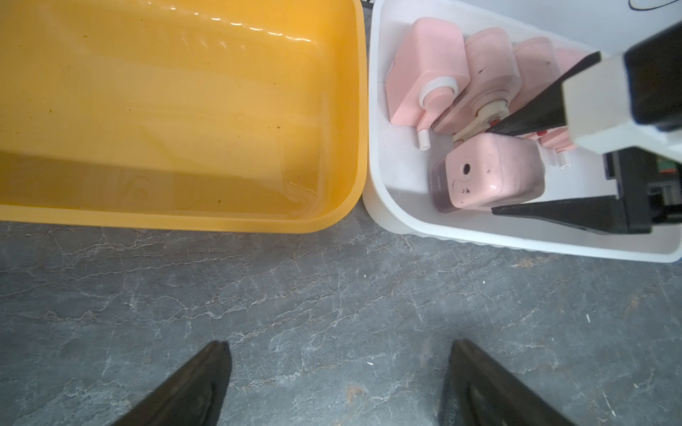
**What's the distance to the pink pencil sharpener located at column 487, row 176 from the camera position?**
7.8 inches from the camera.

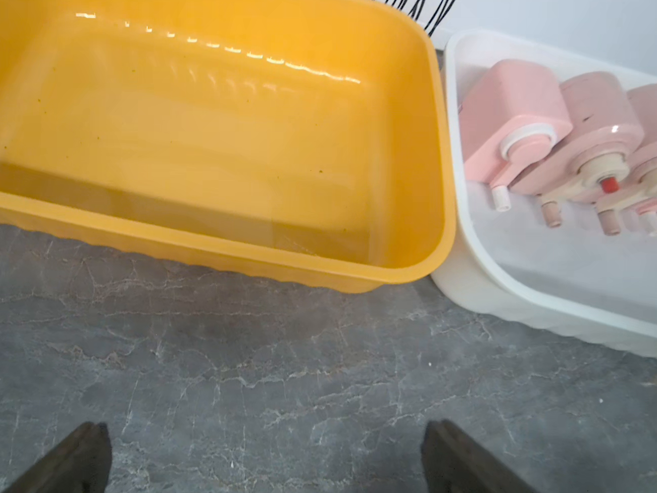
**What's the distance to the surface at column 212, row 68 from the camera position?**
12.2 inches from the camera.

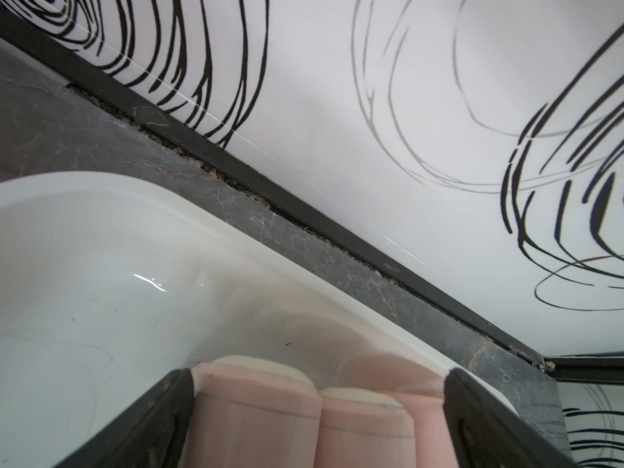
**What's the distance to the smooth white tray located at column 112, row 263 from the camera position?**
5.6 inches from the camera.

